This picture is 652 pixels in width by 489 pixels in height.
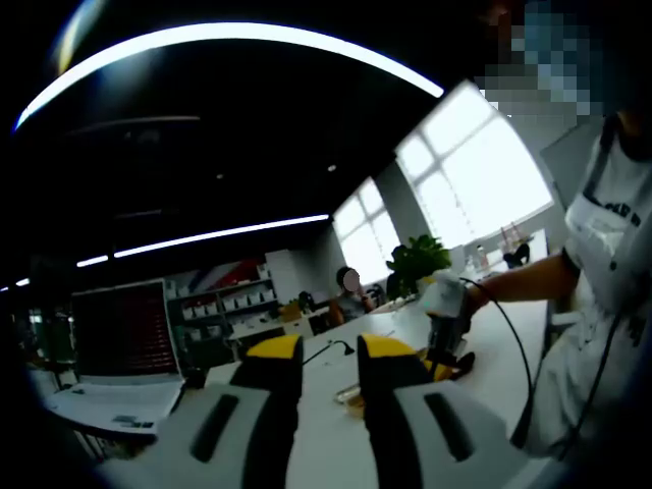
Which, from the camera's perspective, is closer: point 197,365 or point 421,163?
point 421,163

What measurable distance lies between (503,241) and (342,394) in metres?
1.076

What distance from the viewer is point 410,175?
9.853 feet

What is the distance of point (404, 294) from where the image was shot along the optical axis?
1.156m

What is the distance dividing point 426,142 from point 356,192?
69.28 inches

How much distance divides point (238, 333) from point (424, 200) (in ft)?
11.202

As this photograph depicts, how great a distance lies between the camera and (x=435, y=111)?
7.556 feet

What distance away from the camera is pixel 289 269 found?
526.6 cm

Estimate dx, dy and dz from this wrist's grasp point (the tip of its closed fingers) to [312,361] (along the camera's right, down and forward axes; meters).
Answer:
(-0.067, 0.381, 0.568)

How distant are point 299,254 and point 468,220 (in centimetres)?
415.4

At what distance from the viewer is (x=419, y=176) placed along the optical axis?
2.854m

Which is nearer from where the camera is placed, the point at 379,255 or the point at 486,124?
the point at 486,124

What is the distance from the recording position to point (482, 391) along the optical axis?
19.3 centimetres

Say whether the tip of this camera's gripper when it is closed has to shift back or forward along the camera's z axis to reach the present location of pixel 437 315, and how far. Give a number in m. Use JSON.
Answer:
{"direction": "forward", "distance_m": 0.176}

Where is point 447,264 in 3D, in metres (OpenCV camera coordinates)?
(0.688, 0.125, 1.121)

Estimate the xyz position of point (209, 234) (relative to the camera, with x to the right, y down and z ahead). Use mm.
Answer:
(-2143, -147, 3312)

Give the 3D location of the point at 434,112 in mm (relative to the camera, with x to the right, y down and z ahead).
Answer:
(1455, -1840, 2329)

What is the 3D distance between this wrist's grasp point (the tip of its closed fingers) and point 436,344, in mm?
297

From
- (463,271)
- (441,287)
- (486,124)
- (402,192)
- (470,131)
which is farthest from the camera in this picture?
(402,192)

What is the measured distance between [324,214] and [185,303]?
12.877 ft

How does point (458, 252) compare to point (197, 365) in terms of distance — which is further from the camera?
point (197, 365)

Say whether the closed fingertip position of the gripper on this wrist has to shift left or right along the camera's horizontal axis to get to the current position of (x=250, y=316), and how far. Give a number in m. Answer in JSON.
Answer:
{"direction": "left", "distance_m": 1.884}

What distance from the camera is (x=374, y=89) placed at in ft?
6.760

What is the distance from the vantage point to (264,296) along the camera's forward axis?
15.680 feet

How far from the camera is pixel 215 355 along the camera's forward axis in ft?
12.500

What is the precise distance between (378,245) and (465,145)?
232.5 centimetres

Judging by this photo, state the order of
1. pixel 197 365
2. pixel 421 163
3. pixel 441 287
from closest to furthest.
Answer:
1. pixel 441 287
2. pixel 421 163
3. pixel 197 365
